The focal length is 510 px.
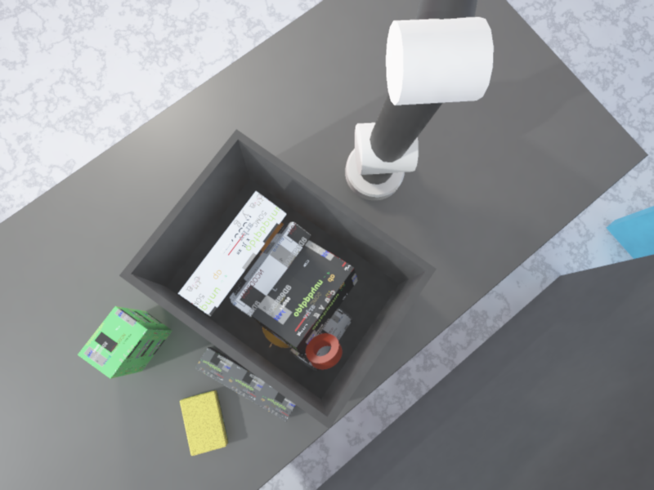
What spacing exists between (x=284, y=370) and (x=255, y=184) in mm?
380

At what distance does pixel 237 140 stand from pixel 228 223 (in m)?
0.239

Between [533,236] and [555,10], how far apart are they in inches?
53.88

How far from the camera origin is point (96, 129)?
70.96 inches

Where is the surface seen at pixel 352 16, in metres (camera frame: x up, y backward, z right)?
(0.509, -1.134, 0.057)

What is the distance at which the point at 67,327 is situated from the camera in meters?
0.983

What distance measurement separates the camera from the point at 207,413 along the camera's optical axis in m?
0.944

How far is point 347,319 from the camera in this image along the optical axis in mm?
956

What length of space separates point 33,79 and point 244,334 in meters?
1.433

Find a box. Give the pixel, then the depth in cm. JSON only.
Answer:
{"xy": [124, 342], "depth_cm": 82.3}

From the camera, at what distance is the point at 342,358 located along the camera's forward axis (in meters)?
0.999

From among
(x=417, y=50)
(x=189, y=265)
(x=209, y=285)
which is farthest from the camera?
(x=189, y=265)

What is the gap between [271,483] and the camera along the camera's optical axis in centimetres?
163.0

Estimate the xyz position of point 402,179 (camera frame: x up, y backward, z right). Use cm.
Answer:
(13.5, -104.1, 15.5)

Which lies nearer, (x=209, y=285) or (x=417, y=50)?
(x=417, y=50)

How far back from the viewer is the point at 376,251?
0.911m

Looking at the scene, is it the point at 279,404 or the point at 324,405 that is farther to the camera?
the point at 279,404

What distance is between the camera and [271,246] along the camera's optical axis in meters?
0.909
